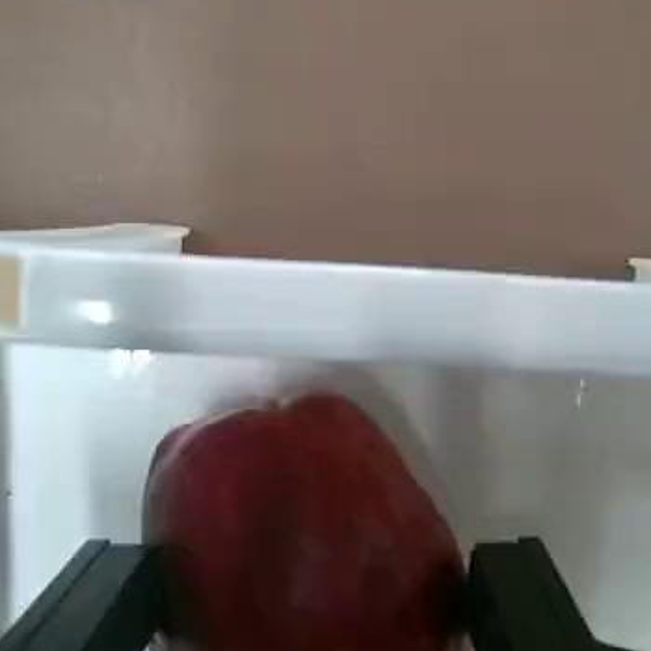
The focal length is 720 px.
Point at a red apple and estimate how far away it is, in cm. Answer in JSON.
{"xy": [304, 590], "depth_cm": 11.6}
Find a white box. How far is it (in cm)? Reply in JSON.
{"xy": [318, 311], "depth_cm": 8.5}
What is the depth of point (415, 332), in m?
0.09
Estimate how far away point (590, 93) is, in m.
0.19
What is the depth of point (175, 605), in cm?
12.8
